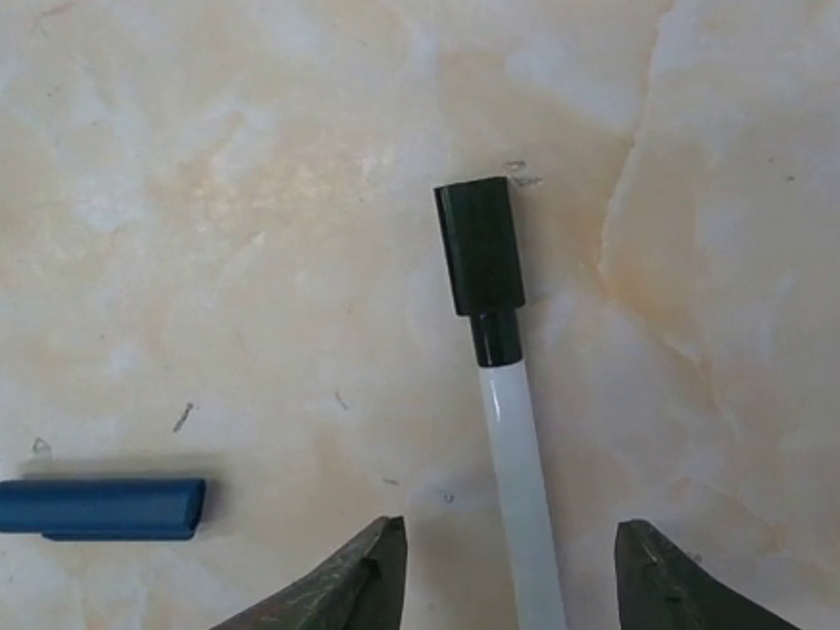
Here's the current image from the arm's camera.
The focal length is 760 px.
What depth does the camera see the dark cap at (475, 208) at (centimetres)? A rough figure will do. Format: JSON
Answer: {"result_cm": 13}
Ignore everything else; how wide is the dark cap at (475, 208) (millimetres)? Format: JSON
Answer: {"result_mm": 13}
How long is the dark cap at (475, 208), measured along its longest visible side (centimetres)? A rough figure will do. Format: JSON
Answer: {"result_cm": 2}
